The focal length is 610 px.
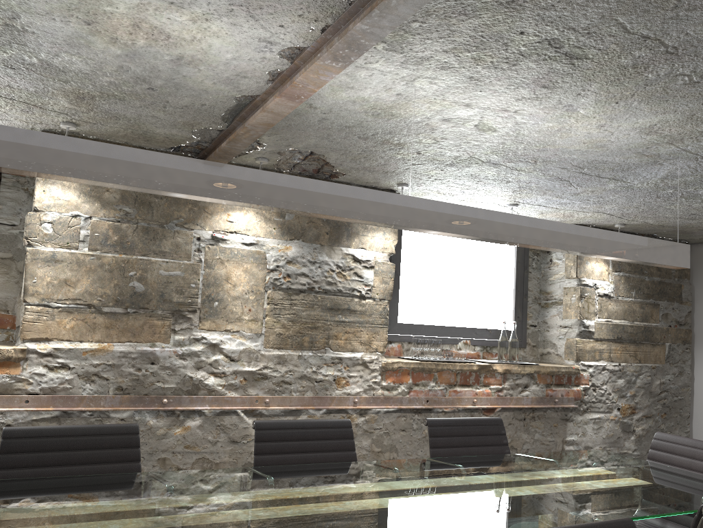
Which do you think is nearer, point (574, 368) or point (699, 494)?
point (699, 494)

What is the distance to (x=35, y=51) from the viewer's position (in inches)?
83.4

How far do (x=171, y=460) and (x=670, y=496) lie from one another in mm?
2334

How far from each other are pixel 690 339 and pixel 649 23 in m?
4.21

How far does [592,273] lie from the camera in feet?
15.3

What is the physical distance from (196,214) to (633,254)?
7.25 ft

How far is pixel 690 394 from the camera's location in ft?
16.9

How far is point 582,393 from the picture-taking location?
452cm

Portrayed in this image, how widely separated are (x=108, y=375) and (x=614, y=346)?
145 inches

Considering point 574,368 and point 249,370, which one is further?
point 574,368

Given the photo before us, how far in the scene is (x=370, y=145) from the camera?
2.98 metres

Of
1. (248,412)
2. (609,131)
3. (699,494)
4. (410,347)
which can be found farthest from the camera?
(410,347)

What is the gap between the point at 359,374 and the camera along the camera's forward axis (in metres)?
3.72

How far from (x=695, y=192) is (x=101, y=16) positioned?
3216 millimetres

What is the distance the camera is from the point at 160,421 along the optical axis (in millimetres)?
3194

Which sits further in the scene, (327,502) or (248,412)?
(248,412)

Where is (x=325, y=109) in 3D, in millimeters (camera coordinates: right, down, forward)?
(-106, -638, 2518)

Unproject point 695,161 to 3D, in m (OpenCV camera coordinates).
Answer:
(1.64, -0.49, 2.91)

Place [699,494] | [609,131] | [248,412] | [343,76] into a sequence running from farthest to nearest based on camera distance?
[248,412] > [609,131] > [699,494] > [343,76]

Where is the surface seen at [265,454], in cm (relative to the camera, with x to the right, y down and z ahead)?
(-37, 81, 260)

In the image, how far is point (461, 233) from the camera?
226cm

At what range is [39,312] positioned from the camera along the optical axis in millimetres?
2974

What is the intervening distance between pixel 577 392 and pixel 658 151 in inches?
88.8
